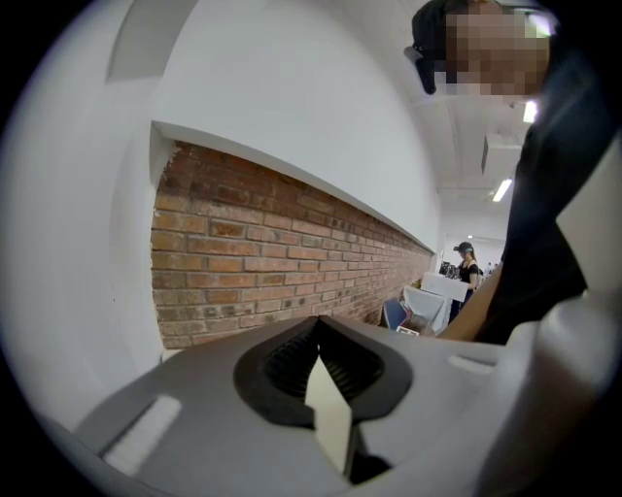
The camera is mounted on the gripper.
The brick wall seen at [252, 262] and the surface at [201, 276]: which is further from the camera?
The brick wall seen at [252, 262]

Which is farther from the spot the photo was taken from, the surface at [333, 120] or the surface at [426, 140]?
The surface at [426, 140]

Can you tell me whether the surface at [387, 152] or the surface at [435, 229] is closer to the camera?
The surface at [387, 152]

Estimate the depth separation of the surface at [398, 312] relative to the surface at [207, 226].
765mm

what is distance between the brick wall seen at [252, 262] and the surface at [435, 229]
3446mm

